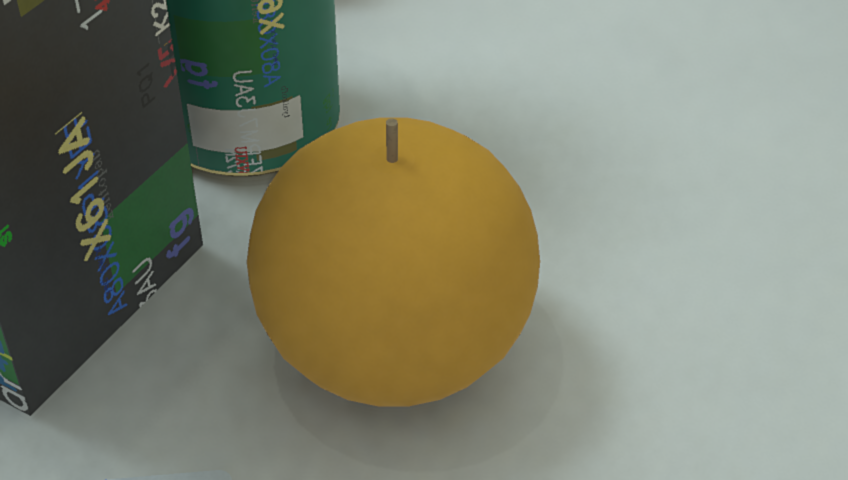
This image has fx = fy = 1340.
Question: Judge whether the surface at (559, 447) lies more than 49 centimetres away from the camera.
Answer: No.

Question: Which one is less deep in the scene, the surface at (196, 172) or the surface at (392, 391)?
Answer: surface at (392, 391)

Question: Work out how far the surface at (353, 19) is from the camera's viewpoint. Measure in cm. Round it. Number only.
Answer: 43

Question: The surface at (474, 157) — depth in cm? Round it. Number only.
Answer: 29

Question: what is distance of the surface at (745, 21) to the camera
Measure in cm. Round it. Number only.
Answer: 43

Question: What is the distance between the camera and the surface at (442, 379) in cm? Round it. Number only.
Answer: 29

